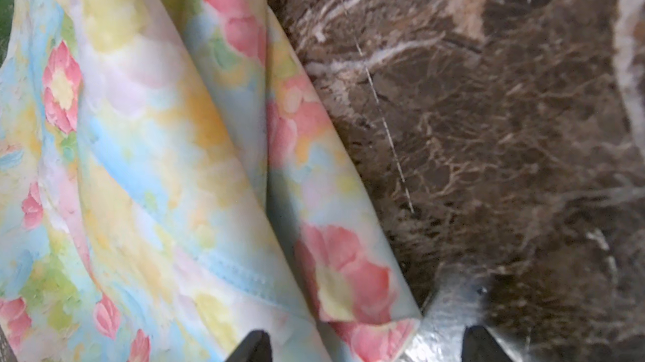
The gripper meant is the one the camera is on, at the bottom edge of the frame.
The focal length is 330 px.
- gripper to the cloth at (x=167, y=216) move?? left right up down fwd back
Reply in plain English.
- Should be 64 mm to the left, 24 mm up and 24 mm forward.
